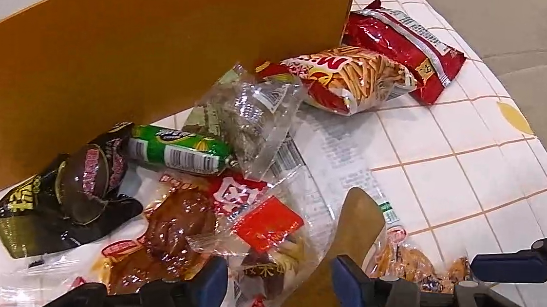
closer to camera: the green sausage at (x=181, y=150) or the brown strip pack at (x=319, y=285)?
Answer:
The brown strip pack
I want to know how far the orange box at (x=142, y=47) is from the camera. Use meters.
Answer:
0.185 m
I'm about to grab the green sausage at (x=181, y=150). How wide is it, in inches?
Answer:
0.9 in
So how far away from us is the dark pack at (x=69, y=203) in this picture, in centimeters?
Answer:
17.6 cm
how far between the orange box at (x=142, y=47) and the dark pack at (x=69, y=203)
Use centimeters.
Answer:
9.6 cm
